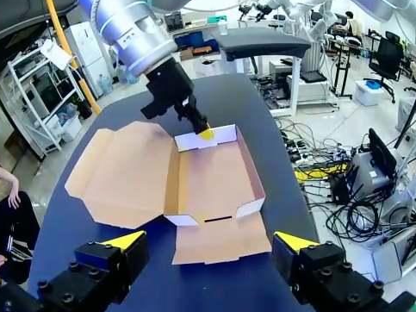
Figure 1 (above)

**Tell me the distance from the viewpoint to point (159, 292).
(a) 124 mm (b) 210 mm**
(b)

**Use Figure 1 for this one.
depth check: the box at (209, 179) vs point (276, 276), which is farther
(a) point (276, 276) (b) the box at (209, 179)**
(b)

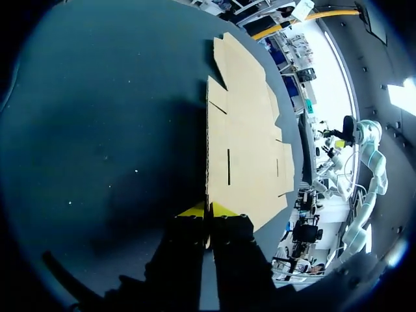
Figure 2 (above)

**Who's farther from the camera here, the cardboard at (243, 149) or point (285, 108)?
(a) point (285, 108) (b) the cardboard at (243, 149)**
(a)

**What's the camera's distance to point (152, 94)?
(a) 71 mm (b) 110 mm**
(b)

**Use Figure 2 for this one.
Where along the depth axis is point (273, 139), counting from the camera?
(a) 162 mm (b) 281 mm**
(b)

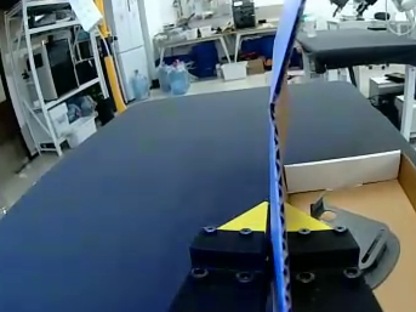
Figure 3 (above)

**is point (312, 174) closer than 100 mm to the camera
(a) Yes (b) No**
(b)

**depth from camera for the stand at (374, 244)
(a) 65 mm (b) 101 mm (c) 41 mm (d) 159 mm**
(d)

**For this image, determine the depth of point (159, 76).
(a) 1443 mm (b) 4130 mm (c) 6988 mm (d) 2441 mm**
(b)

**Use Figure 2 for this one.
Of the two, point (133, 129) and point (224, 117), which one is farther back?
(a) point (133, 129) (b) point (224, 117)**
(b)

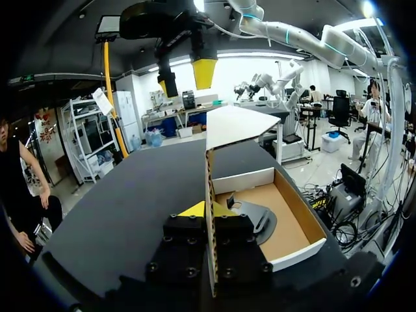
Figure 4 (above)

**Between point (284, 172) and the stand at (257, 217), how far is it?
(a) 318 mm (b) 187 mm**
(b)

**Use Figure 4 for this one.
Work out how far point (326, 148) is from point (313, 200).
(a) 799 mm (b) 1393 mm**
(b)

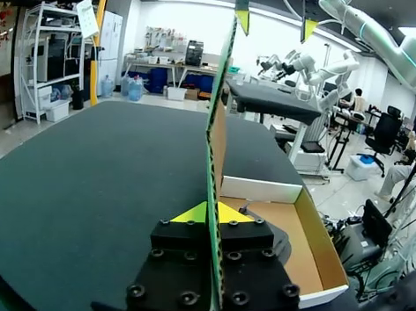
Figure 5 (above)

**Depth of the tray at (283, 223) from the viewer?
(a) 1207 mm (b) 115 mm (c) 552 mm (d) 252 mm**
(d)

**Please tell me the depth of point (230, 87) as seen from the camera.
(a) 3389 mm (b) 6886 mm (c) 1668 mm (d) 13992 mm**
(c)

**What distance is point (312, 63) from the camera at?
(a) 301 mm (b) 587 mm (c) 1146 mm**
(c)

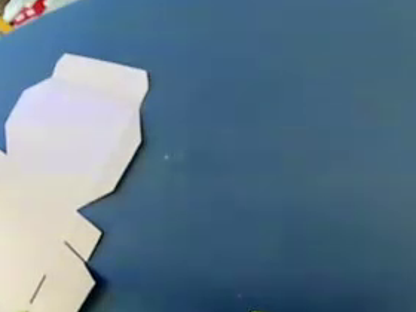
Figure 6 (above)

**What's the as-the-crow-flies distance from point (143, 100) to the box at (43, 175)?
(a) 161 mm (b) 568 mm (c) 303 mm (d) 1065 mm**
(a)

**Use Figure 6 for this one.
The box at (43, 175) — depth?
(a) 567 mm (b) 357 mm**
(b)

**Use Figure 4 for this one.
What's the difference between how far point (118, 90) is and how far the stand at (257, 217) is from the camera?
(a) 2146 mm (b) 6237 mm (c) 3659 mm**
(c)

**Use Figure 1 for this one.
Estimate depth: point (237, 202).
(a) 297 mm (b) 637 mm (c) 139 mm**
(a)

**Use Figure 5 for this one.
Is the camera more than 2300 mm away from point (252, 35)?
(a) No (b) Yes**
(b)

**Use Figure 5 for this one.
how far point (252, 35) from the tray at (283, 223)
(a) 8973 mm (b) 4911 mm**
(b)

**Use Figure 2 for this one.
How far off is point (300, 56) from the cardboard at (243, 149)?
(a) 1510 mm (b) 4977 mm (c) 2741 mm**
(b)

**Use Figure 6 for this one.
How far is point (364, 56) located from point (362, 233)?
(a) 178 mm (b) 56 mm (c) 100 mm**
(a)

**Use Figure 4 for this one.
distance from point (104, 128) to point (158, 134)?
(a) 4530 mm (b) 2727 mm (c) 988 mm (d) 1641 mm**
(d)

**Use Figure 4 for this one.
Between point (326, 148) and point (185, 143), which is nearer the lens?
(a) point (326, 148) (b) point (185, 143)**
(b)

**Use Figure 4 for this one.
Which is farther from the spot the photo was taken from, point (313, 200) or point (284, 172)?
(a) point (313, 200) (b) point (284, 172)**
(a)

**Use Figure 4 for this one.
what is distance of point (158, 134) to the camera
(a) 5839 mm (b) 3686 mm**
(b)

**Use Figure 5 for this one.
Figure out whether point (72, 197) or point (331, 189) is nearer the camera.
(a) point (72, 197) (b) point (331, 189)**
(a)

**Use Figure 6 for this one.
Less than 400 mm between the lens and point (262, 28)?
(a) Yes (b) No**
(a)

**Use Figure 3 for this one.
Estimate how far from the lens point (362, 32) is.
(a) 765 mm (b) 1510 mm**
(b)

